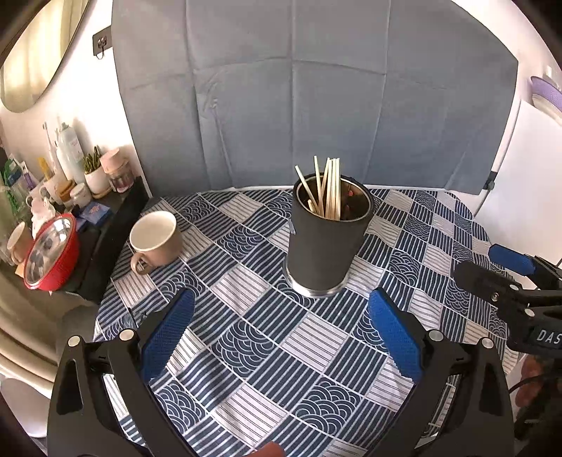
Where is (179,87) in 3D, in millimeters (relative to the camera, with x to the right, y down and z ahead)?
(-207, -287, 333)

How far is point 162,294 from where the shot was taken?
32.1 centimetres

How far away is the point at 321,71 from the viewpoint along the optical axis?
33.5 centimetres

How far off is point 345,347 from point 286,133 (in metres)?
0.42

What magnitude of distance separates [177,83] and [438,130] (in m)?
0.64

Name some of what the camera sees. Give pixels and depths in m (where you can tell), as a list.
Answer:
- beige mug (156, 239)
- black holder (325, 243): 0.253 m
- bench (267, 338): 0.285 m

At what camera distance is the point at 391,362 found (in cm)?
24.7

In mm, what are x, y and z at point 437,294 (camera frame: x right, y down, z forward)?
(305, 127, 325)

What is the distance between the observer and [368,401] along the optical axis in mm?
209

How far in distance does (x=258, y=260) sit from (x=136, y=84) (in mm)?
460

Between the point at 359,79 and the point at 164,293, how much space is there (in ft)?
1.82

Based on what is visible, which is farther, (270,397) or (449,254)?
(449,254)

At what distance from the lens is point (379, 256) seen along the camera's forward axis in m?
0.39

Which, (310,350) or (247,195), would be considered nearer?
(310,350)

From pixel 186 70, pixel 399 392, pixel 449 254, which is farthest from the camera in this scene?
pixel 449 254

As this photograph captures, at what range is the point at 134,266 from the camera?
29.7cm

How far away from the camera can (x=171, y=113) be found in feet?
1.22

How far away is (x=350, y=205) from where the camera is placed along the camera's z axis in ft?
1.00
